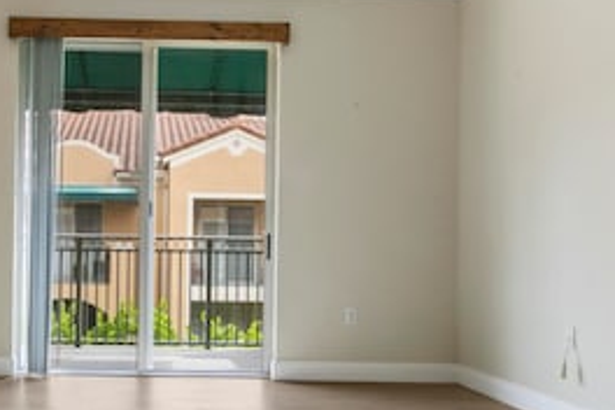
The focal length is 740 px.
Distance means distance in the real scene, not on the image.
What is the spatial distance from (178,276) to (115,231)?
0.70m

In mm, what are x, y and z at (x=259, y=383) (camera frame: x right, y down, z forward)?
(-309, 1114, 4609)

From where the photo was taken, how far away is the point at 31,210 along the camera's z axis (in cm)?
446

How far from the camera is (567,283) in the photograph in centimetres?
385

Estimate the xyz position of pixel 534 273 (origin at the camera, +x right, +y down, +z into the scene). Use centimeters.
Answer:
(113, 36, 414)

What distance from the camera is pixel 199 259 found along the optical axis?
5.44 m

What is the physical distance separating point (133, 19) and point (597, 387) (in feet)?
10.8

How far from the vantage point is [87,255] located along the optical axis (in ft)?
16.4

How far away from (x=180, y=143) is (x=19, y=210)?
1.17m

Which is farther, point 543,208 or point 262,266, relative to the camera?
point 262,266

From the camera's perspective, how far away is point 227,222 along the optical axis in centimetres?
526

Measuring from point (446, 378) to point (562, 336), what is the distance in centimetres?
122

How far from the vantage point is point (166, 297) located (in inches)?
206

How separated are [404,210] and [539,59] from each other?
1.25m

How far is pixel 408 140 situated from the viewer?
5.04m

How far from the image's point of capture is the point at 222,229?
5309 mm

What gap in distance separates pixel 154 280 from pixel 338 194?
1.35 metres

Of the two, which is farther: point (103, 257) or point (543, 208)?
point (103, 257)

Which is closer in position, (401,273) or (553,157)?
(553,157)

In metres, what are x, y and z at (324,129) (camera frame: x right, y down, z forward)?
(0.08, -0.48, 4.93)

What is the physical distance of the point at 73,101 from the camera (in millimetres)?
4705
